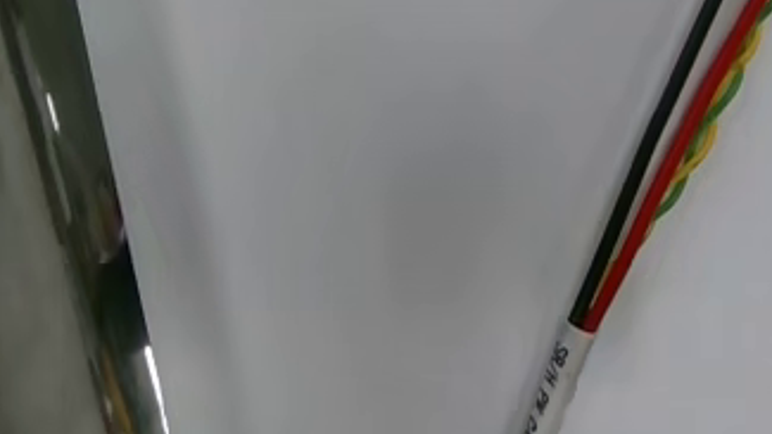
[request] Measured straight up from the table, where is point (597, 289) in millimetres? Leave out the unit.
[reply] 0
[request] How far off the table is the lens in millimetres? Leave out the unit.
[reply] 115
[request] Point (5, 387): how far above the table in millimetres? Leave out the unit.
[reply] 20
